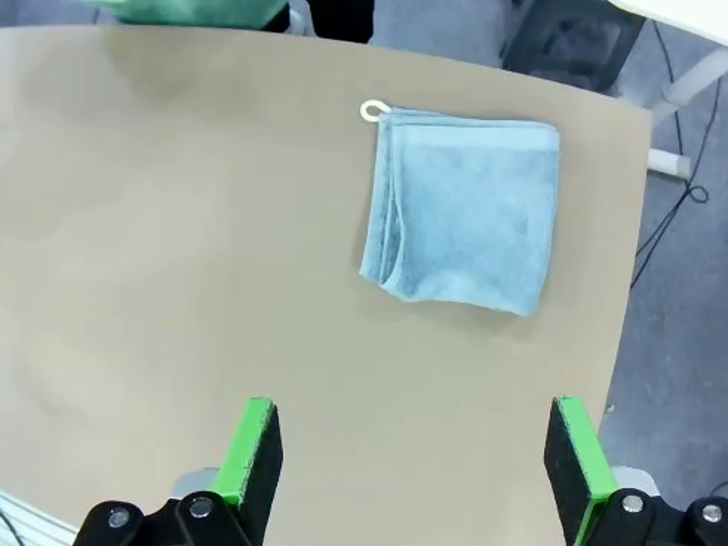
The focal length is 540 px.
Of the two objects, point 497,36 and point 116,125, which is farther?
point 497,36

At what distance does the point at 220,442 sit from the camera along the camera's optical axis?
1.714ft

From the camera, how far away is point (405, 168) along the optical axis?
500 mm

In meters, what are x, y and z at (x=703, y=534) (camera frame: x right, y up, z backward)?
(0.063, -0.049, -0.078)

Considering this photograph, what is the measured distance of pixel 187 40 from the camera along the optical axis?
1.792ft

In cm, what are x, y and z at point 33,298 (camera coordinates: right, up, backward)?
(-39.0, -2.8, -55.1)

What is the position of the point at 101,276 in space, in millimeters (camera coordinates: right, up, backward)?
(-288, -3, -543)

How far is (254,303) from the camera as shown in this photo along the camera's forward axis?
0.53 meters

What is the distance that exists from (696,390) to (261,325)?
4.378 ft

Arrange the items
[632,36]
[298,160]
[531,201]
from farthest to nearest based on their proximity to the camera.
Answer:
[632,36] > [298,160] > [531,201]

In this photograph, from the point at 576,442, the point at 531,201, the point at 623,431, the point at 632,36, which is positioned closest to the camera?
the point at 576,442

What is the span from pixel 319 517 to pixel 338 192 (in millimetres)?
327

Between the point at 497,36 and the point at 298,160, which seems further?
the point at 497,36

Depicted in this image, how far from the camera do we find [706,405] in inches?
51.11

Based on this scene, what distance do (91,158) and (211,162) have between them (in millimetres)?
154

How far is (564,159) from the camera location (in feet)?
1.65

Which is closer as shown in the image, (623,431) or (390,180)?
(390,180)

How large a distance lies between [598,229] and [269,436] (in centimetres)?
45.4

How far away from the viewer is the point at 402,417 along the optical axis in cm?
50.5

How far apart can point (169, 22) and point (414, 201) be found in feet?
1.21

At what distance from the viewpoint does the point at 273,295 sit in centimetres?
52.3

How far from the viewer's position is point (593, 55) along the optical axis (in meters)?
1.26

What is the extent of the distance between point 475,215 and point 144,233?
1.114 feet
